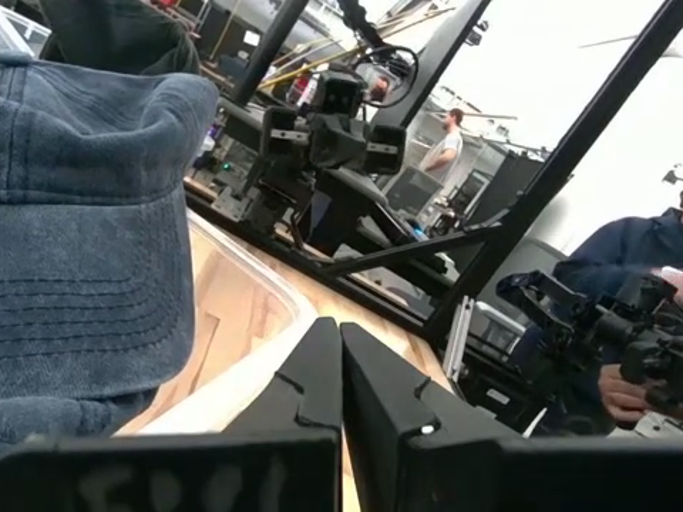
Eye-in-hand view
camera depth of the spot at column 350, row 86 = 55.6 cm
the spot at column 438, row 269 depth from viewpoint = 88.3 cm
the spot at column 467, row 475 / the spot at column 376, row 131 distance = 60.5 cm
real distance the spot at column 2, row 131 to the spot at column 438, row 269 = 78.0 cm
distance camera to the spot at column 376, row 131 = 61.9 cm
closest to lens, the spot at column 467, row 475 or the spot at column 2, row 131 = the spot at column 467, row 475
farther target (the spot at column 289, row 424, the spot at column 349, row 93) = the spot at column 349, row 93
